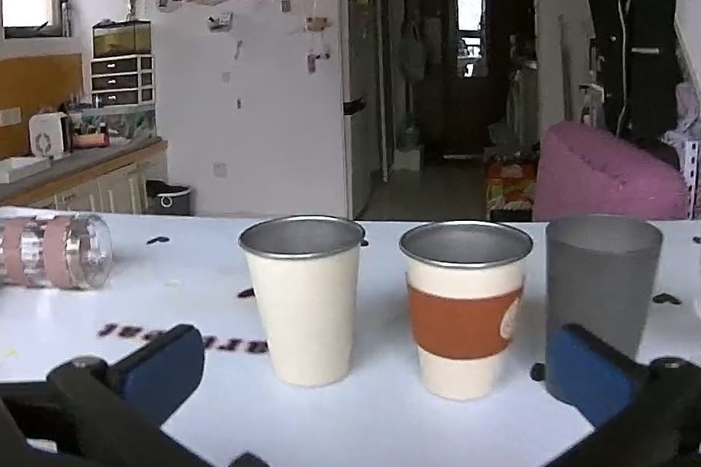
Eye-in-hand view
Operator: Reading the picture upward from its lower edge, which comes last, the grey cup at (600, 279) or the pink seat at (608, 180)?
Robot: The pink seat
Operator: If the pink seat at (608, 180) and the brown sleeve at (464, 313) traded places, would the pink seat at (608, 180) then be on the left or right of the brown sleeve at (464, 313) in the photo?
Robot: Left
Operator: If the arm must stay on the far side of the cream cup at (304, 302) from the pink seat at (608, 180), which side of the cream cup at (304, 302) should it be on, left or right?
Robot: Left
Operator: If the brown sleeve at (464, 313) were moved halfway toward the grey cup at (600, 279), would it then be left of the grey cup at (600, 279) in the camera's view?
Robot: Yes
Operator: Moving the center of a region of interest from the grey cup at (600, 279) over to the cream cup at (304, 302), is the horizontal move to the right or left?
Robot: Left
